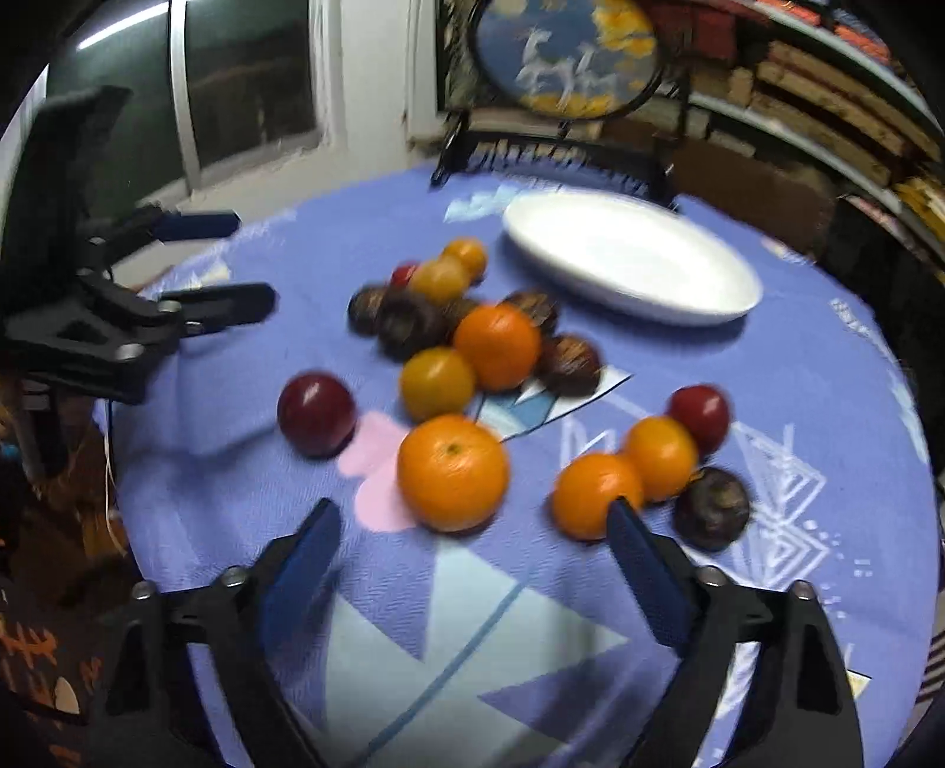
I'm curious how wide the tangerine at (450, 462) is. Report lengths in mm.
43 millimeters
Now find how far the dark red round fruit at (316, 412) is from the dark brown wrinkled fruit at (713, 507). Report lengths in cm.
18 centimeters
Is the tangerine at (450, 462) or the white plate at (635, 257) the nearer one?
The tangerine
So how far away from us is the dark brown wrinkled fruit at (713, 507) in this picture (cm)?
13 centimeters
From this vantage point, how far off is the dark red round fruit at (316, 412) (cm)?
15 centimeters
